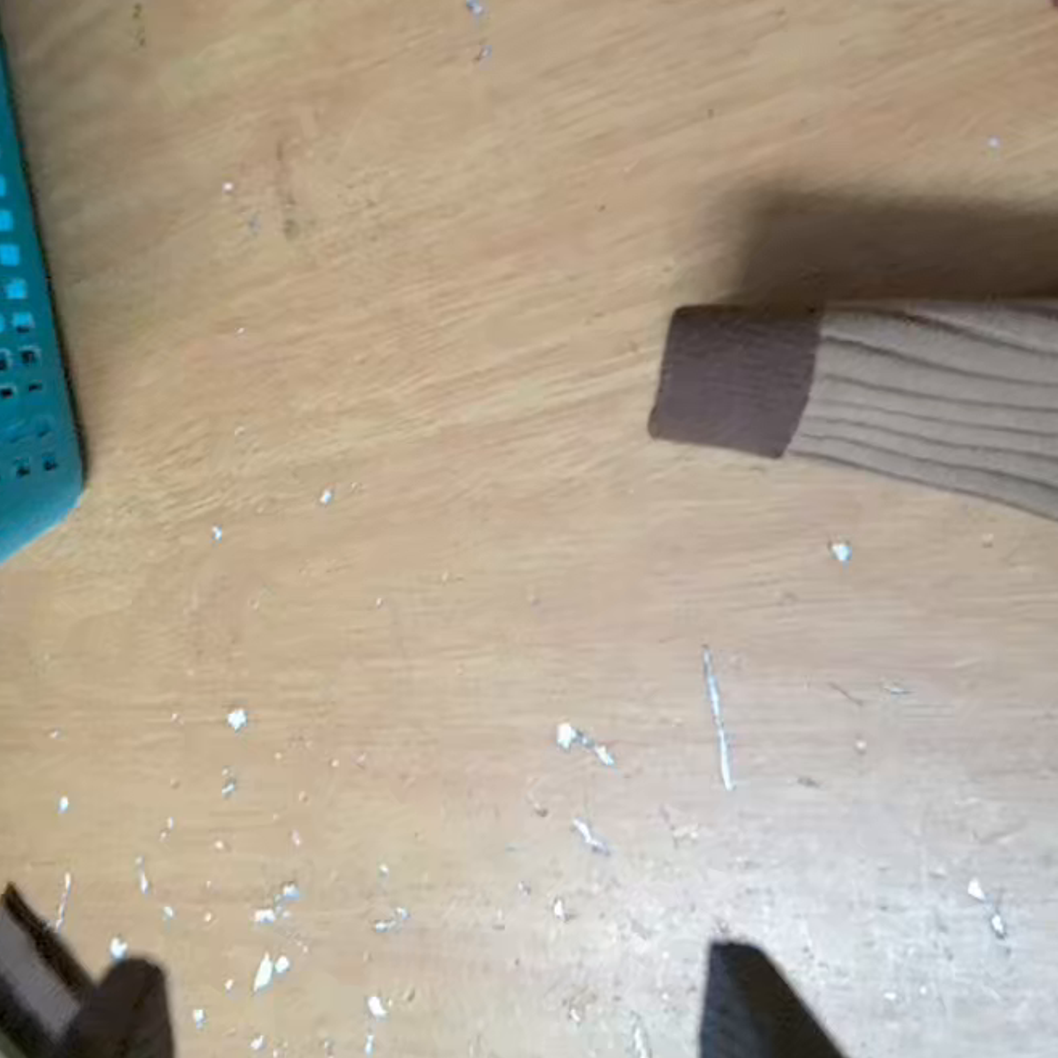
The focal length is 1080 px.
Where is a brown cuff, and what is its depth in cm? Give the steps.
Location: (737, 369)
Edges: (663, 364), (809, 388)
Apparent size = √((809 − 663)² + (388 − 364)²) = 148 px
Real size ≈ 2.8 cm
Distance = focal length × real size / apparent size = 1080 × 2.8 / 148 = 20.4 cm
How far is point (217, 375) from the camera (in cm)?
32.9
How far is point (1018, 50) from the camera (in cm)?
20.8
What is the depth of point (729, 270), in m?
0.242
